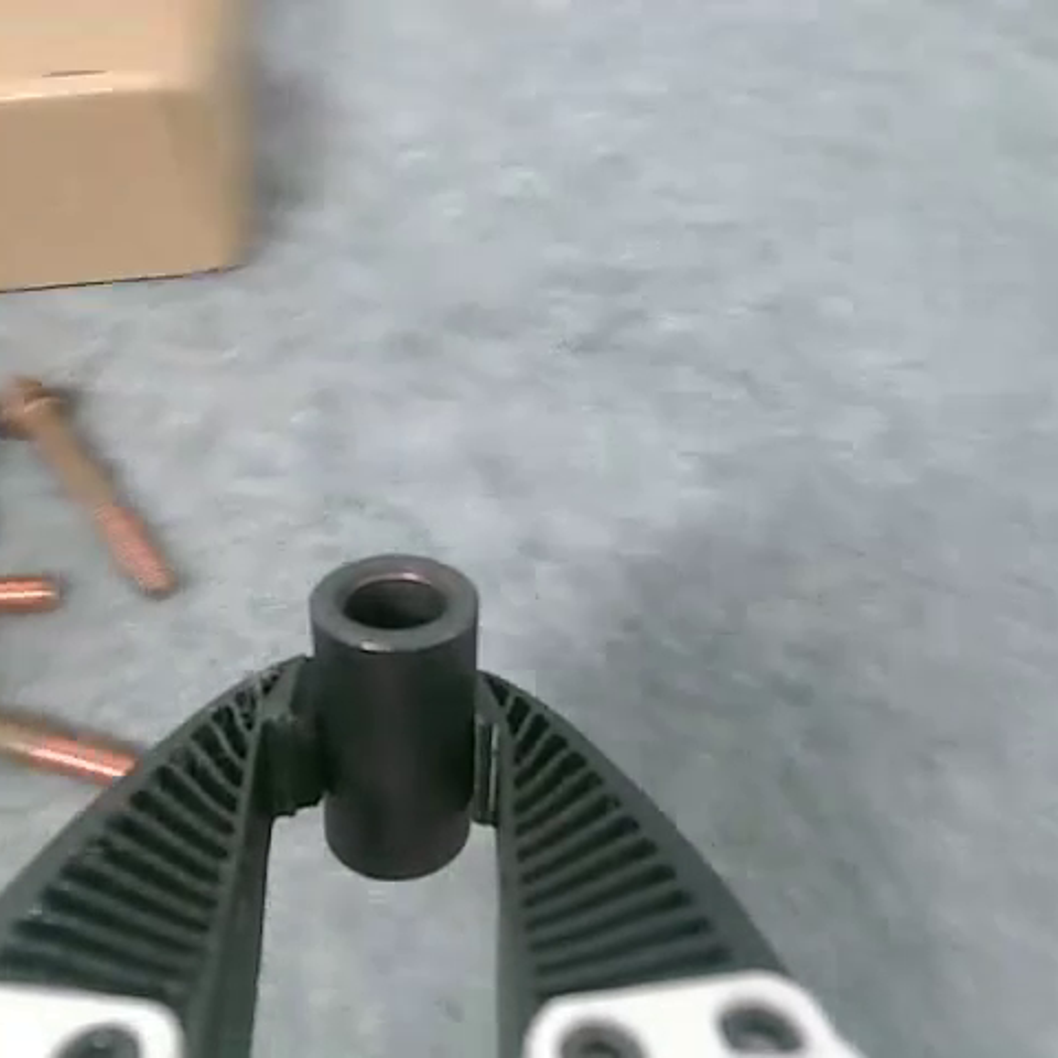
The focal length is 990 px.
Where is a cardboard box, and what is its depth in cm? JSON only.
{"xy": [25, 142], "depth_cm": 25.4}
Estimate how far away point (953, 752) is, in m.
0.226
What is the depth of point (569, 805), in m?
0.106
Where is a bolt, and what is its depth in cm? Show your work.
Position in the image: (25, 406)
Edges: (7, 386), (176, 582)
Apparent span = √((176 − 7)² + (582 − 386)²) = 259 px
Actual span ≈ 7.3 cm
Depth = focal length × actual span ÷ apparent span = 990 × 7.3 ÷ 259 = 27.9 cm
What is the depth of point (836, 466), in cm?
26.2
